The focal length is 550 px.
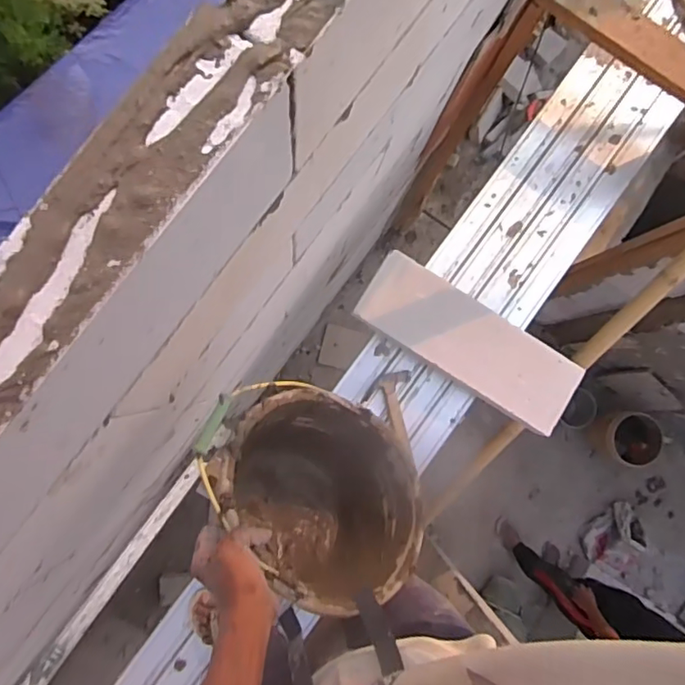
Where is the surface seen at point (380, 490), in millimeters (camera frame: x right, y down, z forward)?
(55, 215, 805)

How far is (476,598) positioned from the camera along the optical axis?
208.4 centimetres

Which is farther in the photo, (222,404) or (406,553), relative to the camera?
(406,553)

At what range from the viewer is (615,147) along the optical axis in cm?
154.5

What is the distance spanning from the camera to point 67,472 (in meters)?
0.552

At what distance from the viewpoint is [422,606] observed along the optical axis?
0.700m

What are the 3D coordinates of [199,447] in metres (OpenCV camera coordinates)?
(-0.167, 0.123, 0.647)

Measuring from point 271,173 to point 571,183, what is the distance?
126.0cm

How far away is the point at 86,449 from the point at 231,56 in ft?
1.301

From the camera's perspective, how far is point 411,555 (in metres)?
0.731

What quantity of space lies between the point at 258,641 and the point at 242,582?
57 mm

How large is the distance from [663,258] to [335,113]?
1.897m

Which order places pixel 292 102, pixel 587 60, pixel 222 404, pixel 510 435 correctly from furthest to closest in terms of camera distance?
1. pixel 510 435
2. pixel 587 60
3. pixel 222 404
4. pixel 292 102

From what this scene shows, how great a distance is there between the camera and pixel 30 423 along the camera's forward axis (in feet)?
1.252

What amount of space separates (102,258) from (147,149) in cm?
7.8

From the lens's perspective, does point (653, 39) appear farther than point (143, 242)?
Yes

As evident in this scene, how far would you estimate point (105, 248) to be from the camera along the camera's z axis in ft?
1.176

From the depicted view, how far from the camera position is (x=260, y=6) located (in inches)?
14.93

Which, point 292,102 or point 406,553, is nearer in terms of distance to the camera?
point 292,102

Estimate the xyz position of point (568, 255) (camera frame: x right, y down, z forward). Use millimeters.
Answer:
(609, -235, 1496)

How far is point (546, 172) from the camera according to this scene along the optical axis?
1.516 m

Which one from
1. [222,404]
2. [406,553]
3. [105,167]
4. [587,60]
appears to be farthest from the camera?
[587,60]

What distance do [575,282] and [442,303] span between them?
1.431 m
